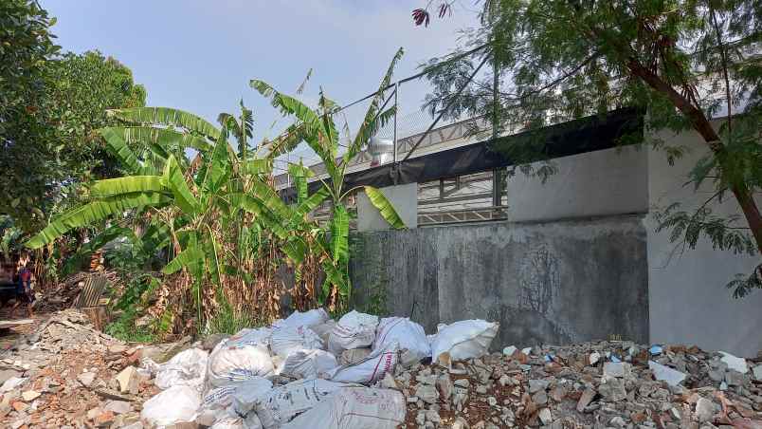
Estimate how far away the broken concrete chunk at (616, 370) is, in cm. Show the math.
Endpoints: (602, 368), (631, 370)
Actual span: about 18.2 cm
Apparent span = sqrt((631 - 602)^2 + (370 - 368)^2) = 29 px
Focal length: about 500 px
Depth = focal length * actual span / apparent span = 500 * 18.2 / 29 = 313.8 cm
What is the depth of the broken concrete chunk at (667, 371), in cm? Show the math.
Endpoints: (647, 362), (686, 377)
Actual span: about 26.0 cm
Apparent span = sqrt((686 - 647)^2 + (377 - 362)^2) = 42 px
Depth = focal length * actual span / apparent span = 500 * 26.0 / 42 = 309.5 cm
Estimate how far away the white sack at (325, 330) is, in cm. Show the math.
Endpoints: (318, 336), (336, 322)
Actual span: about 24.3 cm
Apparent span = sqrt((336 - 318)^2 + (336 - 322)^2) = 23 px
Depth = focal length * actual span / apparent span = 500 * 24.3 / 23 = 528.3 cm
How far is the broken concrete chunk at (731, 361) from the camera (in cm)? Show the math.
Endpoints: (720, 358), (749, 367)
Actual span: about 19.1 cm
Apparent span = sqrt((749 - 720)^2 + (367 - 358)^2) = 30 px
Depth = focal length * actual span / apparent span = 500 * 19.1 / 30 = 318.3 cm
